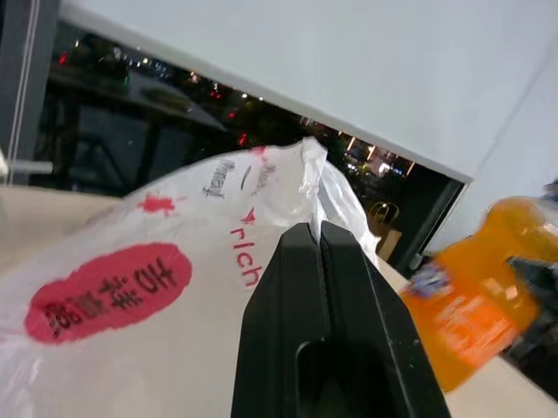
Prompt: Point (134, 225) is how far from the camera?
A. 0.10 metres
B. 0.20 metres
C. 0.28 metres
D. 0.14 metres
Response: D.

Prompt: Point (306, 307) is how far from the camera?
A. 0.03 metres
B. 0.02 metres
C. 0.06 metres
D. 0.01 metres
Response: C.

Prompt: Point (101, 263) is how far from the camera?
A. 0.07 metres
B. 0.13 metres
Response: B.

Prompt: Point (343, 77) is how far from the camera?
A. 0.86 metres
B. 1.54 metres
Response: A.

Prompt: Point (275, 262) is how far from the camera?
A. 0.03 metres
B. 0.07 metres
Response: B.

